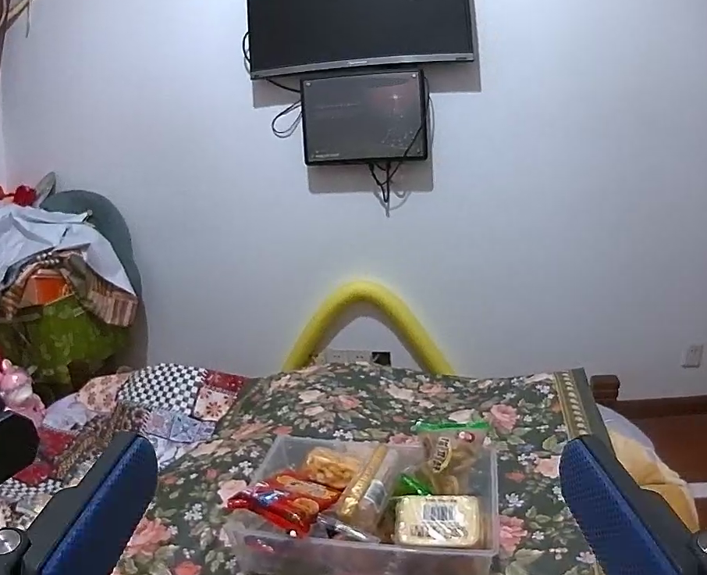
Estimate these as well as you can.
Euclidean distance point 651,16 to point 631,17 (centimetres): 8
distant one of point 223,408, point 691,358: point 691,358
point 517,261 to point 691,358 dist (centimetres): 83
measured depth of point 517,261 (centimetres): 155
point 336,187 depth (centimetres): 160
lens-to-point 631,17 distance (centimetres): 124
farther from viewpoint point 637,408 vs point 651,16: point 637,408
